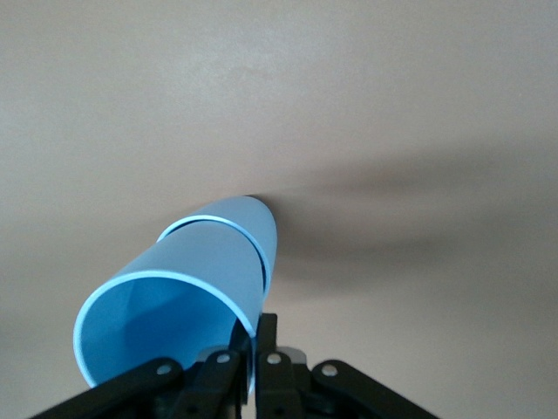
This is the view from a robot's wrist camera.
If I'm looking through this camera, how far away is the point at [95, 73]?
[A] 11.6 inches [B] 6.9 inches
[A] 11.6 inches
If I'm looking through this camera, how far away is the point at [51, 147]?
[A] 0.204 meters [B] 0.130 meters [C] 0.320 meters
[C] 0.320 meters
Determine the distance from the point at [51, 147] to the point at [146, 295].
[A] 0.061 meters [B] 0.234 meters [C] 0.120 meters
[B] 0.234 meters
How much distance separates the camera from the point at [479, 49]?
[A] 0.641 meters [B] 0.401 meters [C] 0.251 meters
[C] 0.251 meters
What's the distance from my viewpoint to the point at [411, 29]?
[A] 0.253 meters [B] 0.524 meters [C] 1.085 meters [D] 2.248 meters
[A] 0.253 meters
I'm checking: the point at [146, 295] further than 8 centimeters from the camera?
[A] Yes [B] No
[A] Yes
